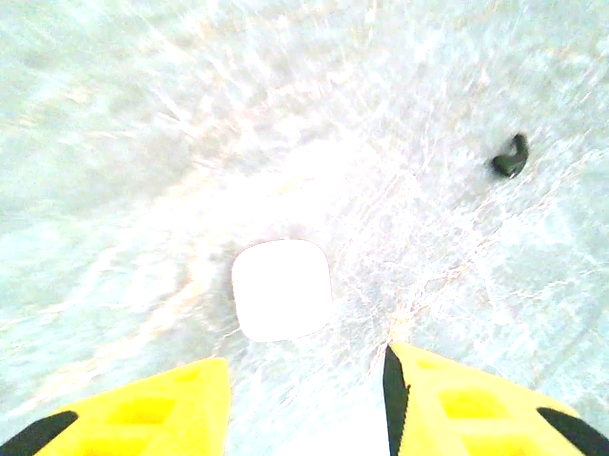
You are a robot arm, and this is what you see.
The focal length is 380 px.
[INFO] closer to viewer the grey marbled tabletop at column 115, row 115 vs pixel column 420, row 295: The grey marbled tabletop at column 115, row 115.
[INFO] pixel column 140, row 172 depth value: 7.0 inches.
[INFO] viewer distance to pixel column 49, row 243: 6.6 inches.
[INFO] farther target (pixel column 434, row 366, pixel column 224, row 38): Pixel column 224, row 38.
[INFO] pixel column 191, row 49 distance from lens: 7.4 inches.
